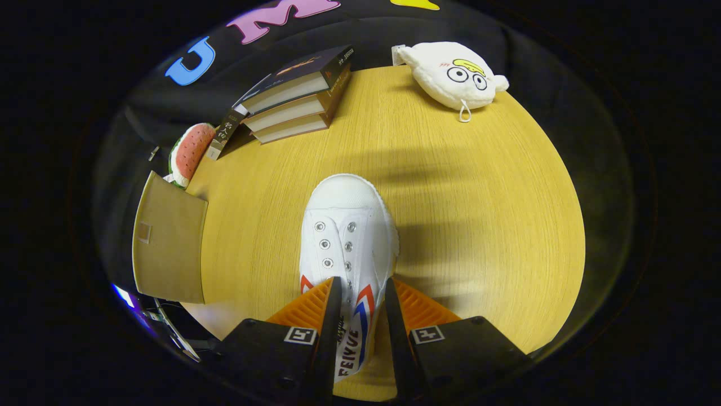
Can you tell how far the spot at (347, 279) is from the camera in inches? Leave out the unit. 5.3
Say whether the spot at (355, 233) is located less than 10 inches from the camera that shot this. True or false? true
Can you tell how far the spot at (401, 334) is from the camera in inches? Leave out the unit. 2.8
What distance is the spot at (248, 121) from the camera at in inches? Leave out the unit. 9.7
